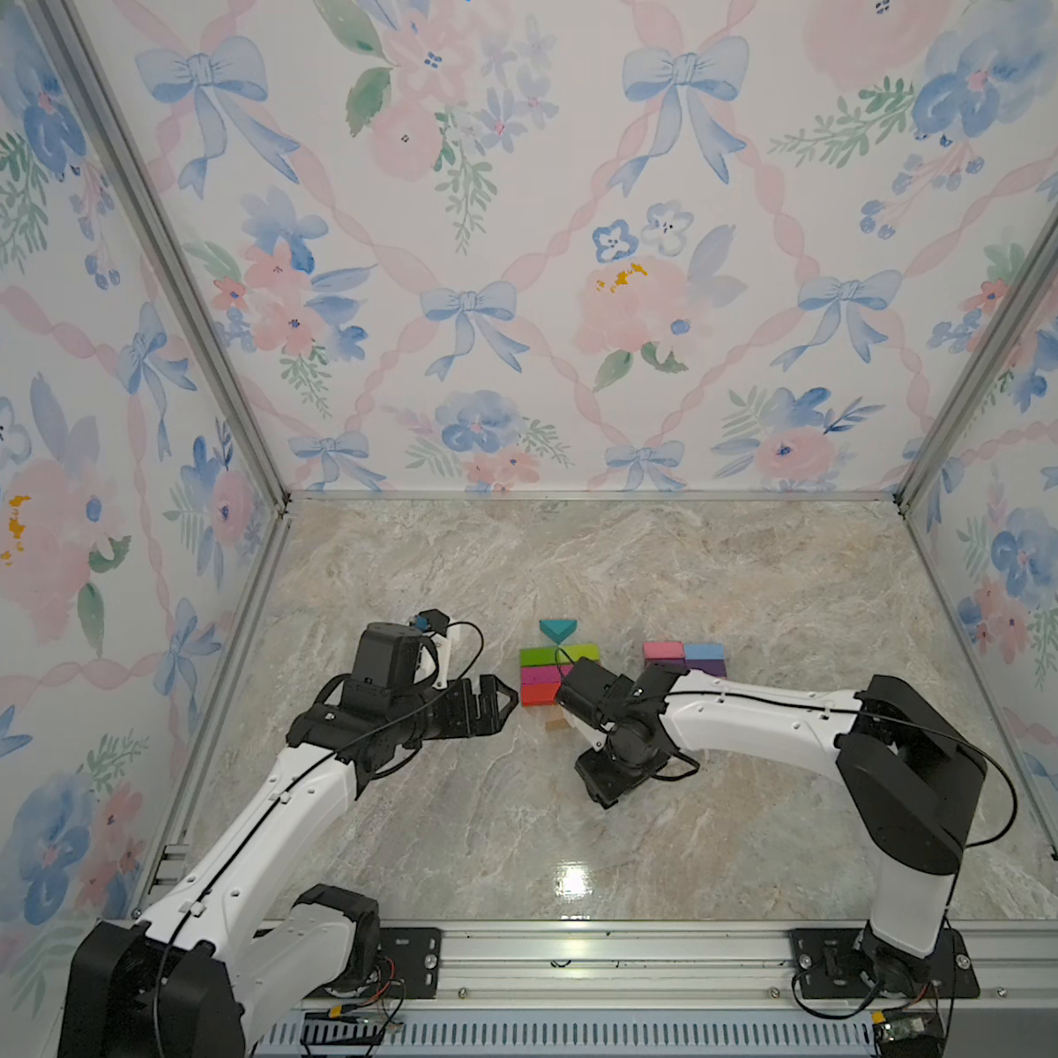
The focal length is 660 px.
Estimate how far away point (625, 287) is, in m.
0.96
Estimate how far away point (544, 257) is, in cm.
93.1
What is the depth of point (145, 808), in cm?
87.5
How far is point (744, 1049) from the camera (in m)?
0.71
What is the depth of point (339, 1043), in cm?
73.8
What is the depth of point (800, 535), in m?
1.18
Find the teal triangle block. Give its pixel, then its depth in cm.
(556, 630), 102.3 cm
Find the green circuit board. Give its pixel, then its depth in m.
(914, 1028), 0.744 m
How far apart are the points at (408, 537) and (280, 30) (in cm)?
70.5
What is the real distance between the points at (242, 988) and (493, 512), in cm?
83.7
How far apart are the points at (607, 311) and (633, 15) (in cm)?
34.6
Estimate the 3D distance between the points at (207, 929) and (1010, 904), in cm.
88.6
